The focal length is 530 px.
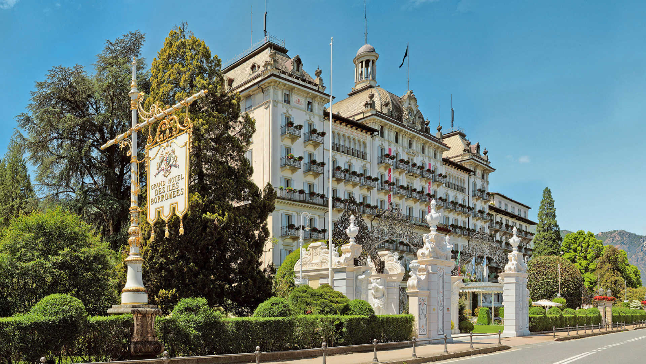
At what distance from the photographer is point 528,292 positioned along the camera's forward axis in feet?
110

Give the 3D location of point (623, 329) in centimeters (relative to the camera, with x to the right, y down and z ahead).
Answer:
(2616, 1280, 4641)

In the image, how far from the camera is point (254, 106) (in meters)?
47.4

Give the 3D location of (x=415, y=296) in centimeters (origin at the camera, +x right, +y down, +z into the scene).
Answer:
(396, 490, 2291)

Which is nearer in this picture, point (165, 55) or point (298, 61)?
point (165, 55)

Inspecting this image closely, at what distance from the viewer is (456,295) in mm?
30188

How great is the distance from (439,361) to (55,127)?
27.7 m

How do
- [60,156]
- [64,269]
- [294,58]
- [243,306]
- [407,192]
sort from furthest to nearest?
[407,192] > [294,58] > [60,156] > [243,306] > [64,269]

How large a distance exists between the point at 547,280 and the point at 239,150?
40455 mm

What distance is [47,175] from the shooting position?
33969 millimetres

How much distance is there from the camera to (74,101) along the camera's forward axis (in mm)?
34469

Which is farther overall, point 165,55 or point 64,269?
point 165,55

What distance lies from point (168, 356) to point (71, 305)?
3680 millimetres

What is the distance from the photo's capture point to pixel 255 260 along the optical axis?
75.9 ft

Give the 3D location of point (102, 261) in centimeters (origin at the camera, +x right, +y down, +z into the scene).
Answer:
(-781, 279, 1891)

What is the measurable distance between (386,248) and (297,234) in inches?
543

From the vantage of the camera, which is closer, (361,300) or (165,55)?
(361,300)

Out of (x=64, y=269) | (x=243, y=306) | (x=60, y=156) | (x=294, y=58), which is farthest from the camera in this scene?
(x=294, y=58)

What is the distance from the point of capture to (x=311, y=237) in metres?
46.7

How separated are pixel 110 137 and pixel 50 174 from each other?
4.42 meters

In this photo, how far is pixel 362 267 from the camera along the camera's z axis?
79.3 ft

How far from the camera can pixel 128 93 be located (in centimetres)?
3397

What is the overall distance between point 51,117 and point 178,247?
56.0 ft
